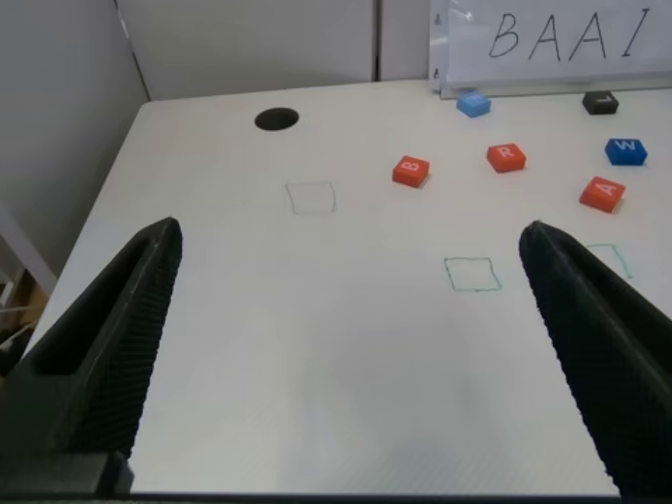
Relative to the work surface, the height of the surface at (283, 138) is 0 inches.
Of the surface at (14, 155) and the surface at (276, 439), the surface at (276, 439) is lower.
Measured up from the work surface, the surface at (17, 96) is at 4 inches.
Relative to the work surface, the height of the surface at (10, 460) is 10 inches.
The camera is 12 inches above the work surface.
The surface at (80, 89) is 2 inches above the work surface.
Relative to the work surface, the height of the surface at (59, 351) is 9 inches.
